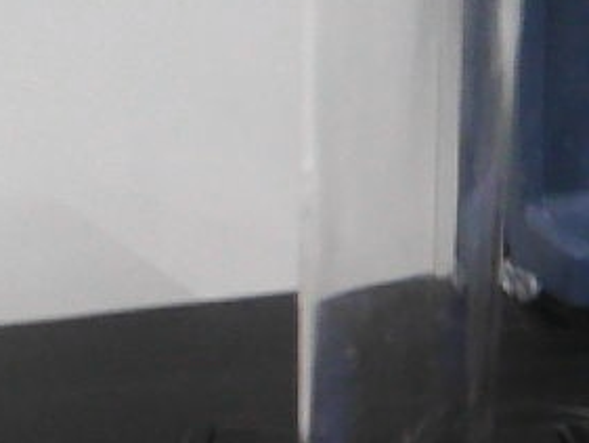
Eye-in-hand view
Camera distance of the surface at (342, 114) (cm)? Around 8.7 centimetres.
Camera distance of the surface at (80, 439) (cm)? Around 50.6 centimetres.
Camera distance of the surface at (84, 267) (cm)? Around 64.4 centimetres.
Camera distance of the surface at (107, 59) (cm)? Around 60.9 centimetres.
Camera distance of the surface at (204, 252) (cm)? Around 65.2 centimetres.
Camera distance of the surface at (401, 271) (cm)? Around 9.1 centimetres.
